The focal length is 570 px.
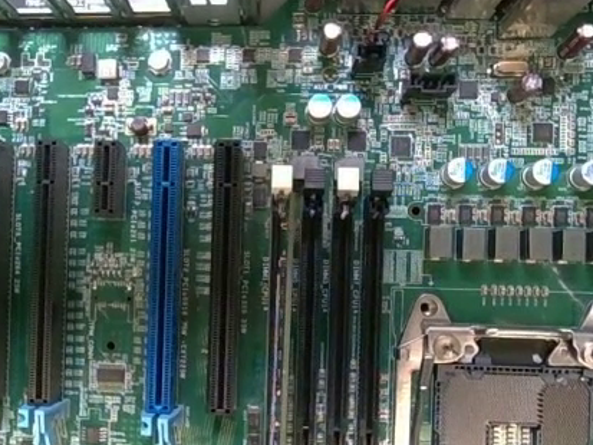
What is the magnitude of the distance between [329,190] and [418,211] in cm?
3.0

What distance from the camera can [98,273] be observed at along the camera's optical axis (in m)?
0.191

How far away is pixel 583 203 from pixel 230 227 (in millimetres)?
117

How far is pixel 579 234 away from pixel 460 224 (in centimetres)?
3.7

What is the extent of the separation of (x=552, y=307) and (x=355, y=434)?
0.253ft

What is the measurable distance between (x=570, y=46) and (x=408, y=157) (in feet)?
0.199

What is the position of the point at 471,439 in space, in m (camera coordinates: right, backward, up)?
(0.058, -0.187, -0.072)

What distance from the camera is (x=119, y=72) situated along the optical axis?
198 millimetres

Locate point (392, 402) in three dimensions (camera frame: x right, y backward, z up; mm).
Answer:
(32, -188, -60)

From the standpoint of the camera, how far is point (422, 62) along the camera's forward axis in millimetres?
199

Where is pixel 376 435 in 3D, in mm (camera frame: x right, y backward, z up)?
(27, -186, -71)

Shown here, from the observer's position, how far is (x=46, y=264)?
186 millimetres

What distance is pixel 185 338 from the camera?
189 millimetres

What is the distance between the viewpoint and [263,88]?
0.653 feet

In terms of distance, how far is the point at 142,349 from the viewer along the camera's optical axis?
18.9cm

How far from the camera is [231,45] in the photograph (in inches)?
7.89

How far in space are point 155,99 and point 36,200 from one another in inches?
2.13

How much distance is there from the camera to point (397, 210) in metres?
0.196
